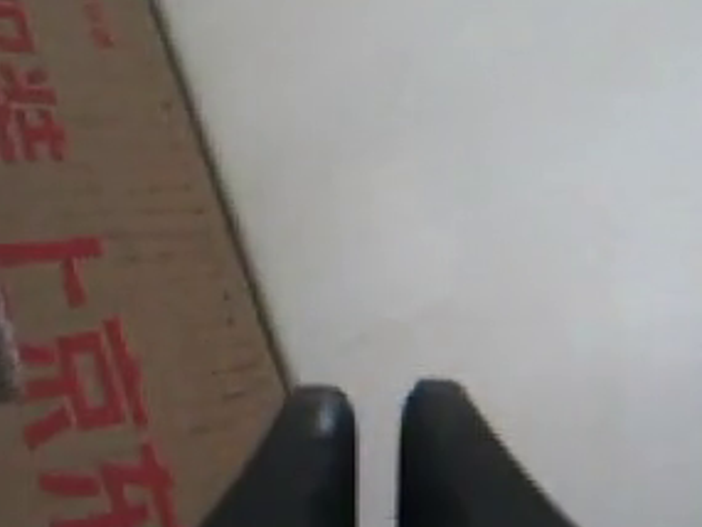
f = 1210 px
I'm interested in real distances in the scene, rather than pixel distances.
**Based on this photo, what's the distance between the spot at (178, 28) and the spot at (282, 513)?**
roughly 26.7 centimetres

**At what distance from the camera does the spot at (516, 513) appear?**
roughly 9.1 centimetres

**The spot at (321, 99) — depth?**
roughly 31.1 centimetres

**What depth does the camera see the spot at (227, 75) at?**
roughly 33.0 centimetres

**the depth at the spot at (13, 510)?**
roughly 23.8 centimetres

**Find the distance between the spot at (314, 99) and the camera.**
roughly 31.2 centimetres

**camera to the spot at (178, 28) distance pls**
roughly 33.9 centimetres

